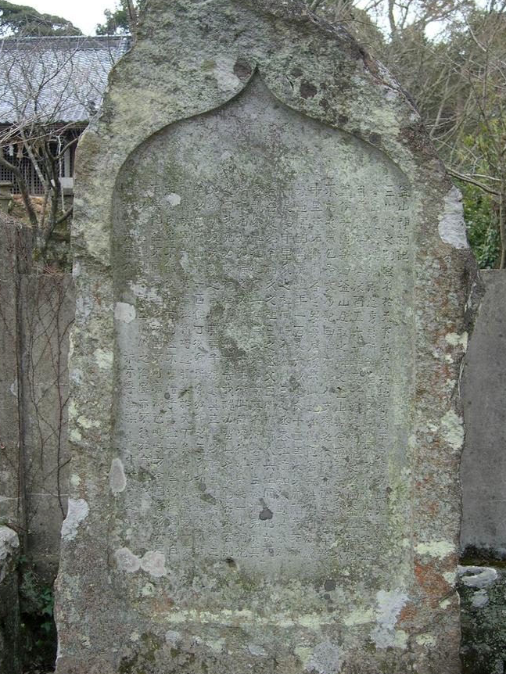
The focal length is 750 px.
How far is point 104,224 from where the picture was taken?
254 centimetres

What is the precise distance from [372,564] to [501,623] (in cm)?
128

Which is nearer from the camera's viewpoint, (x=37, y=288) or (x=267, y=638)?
(x=267, y=638)

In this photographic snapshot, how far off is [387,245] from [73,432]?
125 cm

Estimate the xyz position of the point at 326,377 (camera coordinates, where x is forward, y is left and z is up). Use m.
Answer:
(2.59, -0.26, -0.14)

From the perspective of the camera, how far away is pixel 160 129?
252 centimetres

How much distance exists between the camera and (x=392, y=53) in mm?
10392

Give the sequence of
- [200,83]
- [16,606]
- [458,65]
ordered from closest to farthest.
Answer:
[200,83] < [16,606] < [458,65]

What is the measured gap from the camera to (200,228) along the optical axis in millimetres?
2568

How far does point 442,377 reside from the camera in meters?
2.54

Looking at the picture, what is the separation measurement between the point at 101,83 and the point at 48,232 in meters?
4.20

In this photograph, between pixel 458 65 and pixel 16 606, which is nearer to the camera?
pixel 16 606

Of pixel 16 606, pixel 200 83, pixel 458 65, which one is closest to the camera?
pixel 200 83

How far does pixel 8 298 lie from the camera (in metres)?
3.50

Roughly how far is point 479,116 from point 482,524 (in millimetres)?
6262

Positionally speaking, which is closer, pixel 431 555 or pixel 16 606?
pixel 431 555

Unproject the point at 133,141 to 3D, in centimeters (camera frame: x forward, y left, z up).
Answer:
(251, 40, 66)

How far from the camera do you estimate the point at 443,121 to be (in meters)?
11.2

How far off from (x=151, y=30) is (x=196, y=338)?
1.04 metres

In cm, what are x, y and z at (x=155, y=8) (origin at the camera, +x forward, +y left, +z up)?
(245, 32, 108)

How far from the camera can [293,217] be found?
2.56 metres

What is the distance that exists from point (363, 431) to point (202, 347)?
0.63 m

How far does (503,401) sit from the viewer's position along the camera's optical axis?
355 centimetres
